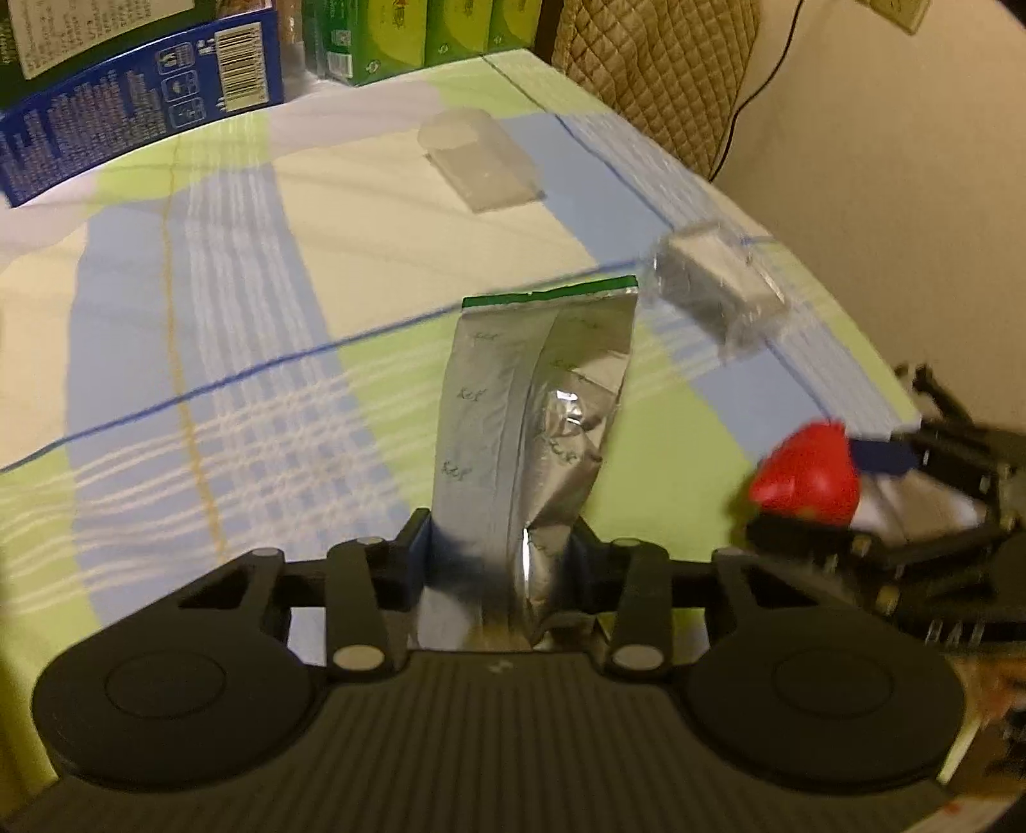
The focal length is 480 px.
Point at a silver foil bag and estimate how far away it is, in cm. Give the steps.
Position in the image: (536, 368)
Endpoints: (436, 448), (597, 473)
Size in pixels = sqrt((597 - 436)^2 + (473 - 448)^2) = 163 px
Actual size ≈ 4.6 cm
Depth = focal length * actual size / size in pixels = 480 * 4.6 / 163 = 13.5 cm
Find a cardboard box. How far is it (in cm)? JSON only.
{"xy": [215, 70], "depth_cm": 25.1}
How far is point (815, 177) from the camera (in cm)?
59.1
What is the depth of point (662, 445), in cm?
20.5
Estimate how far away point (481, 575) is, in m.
0.12
